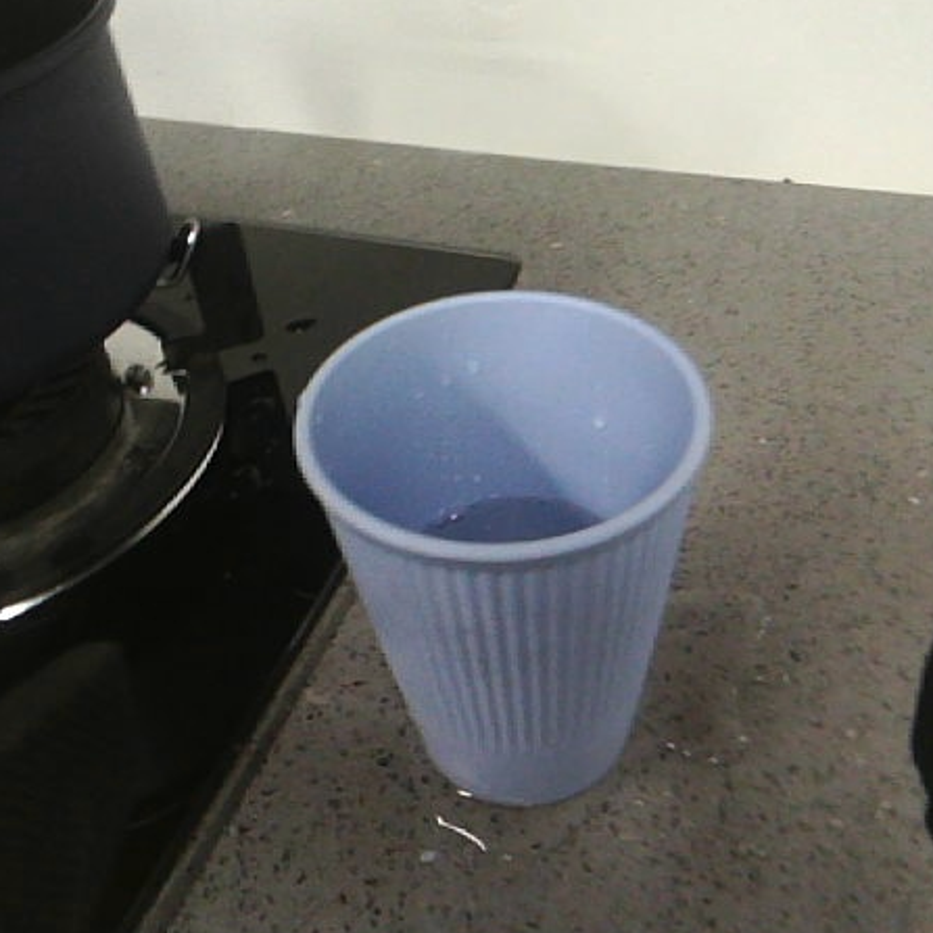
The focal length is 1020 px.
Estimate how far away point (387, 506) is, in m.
0.241
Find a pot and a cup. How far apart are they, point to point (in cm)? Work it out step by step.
Pot: at (11, 211), depth ≈ 24.7 cm
Cup: at (504, 447), depth ≈ 25.7 cm
Difference across the image ≈ 13.1 cm
Depth difference = 25.7 − 24.7 = 1.0 cm
Distance = √(difference across the image² + depth difference²) = √(13.1² + 1.0²) = 13.1 cm
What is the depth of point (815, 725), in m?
0.273
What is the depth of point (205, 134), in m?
0.562
